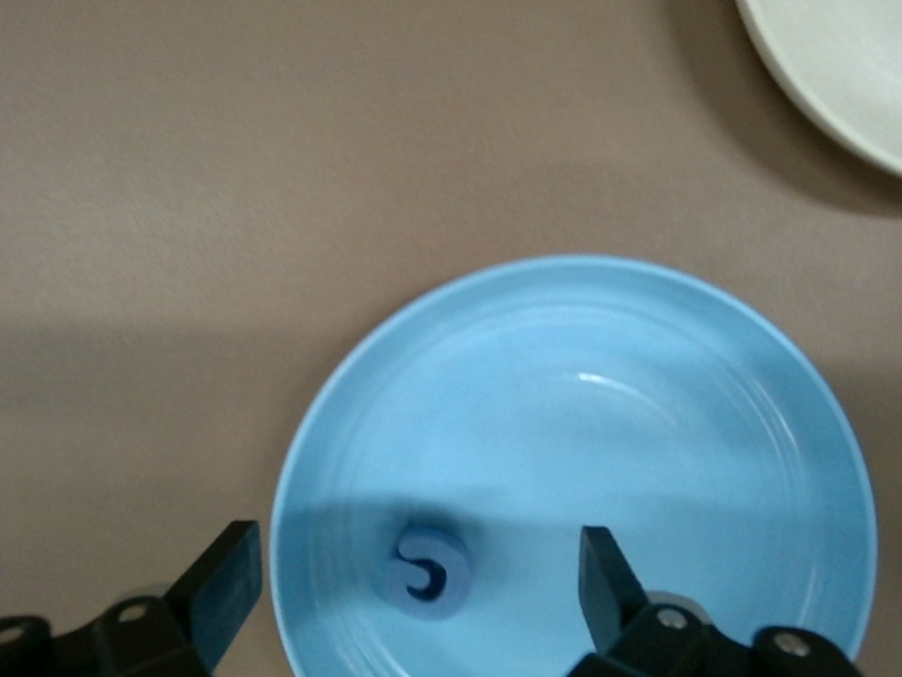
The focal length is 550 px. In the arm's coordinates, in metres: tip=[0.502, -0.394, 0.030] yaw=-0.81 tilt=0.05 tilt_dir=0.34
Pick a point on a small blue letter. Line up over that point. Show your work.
Small blue letter: pixel (430, 569)
Going straight down, the gripper lands at: (425, 515)
Offset right in the picture ≈ 0.001 m
Offset up in the picture ≈ -0.019 m
Picture right, in the arm's axes = (cos(yaw), sin(yaw)) = (cos(-0.81), sin(-0.81)) = (0.689, -0.724)
Picture up, in the arm's axes = (-sin(yaw), cos(yaw)) = (0.724, 0.689)
Move = offset right · picture right + offset up · picture up = 0.001 · (0.689, -0.724) + (-0.019) · (0.724, 0.689) = (-0.013, -0.014) m
Target = tip + move = (0.502, -0.394) + (-0.013, -0.014) = (0.489, -0.408) m
Length of the move = √((-0.013)² + (-0.014)²) = 0.019 m
Lined up before moving (within 0.02 m)? 0.019 < 0.02, so yes
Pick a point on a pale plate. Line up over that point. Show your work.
Pale plate: pixel (846, 72)
Going straight down, the gripper lands at: (425, 515)
Offset right in the picture ≈ 0.149 m
Offset up in the picture ≈ 0.152 m
Picture right, in the arm's axes = (cos(yaw), sin(yaw)) = (cos(-0.81), sin(-0.81)) = (0.689, -0.724)
Picture up, in the arm's axes = (-sin(yaw), cos(yaw)) = (0.724, 0.689)
Move = offset right · picture right + offset up · picture up = 0.149 · (0.689, -0.724) + 0.152 · (0.724, 0.689) = (0.213, -0.003) m
Target = tip + move = (0.502, -0.394) + (0.213, -0.003) = (0.715, -0.397) m
Length of the move = √(0.213² + (-0.003)²) = 0.213 m
Lined up before moving (within 0.02 m)? 0.213 ≥ 0.02, so no
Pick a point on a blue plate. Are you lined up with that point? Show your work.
Blue plate: pixel (677, 425)
Going straight down, the gripper lands at: (425, 515)
Offset right in the picture ≈ 0.090 m
Offset up in the picture ≈ 0.031 m
Picture right, in the arm's axes = (cos(yaw), sin(yaw)) = (cos(-0.81), sin(-0.81)) = (0.689, -0.724)
Picture up, in the arm's axes = (-sin(yaw), cos(yaw)) = (0.724, 0.689)
Move = offset right · picture right + offset up · picture up = 0.090 · (0.689, -0.724) + 0.031 · (0.724, 0.689) = (0.084, -0.044) m
Target = tip + move = (0.502, -0.394) + (0.084, -0.044) = (0.586, -0.438) m
Length of the move = √(0.084² + (-0.044)²) = 0.095 m
Lined up (within 0.02 m)? 0.095 ≥ 0.02, so no
